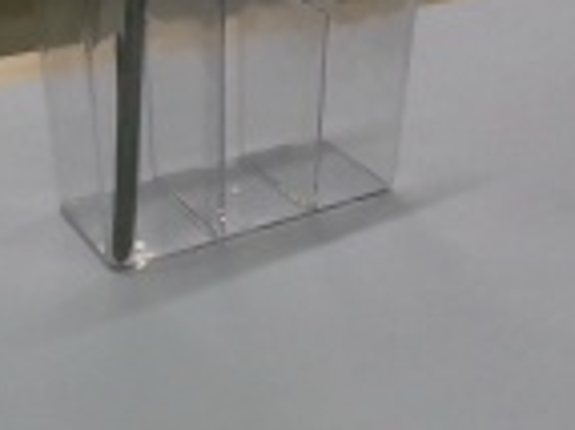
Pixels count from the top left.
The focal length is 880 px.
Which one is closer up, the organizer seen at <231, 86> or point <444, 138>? The organizer seen at <231, 86>.
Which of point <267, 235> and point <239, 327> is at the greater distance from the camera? Point <267, 235>.
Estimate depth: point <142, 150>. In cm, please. Approximately 29cm.
